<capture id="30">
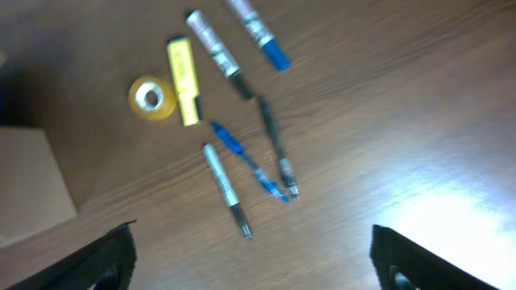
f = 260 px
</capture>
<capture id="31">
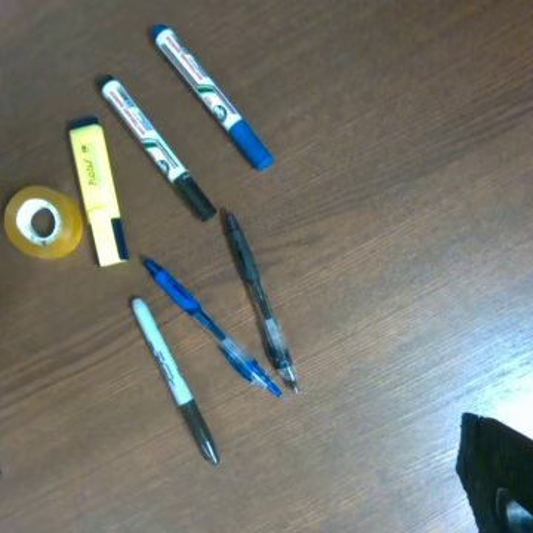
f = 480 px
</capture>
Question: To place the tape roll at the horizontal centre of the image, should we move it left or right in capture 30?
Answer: right

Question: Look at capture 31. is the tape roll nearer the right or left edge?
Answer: left

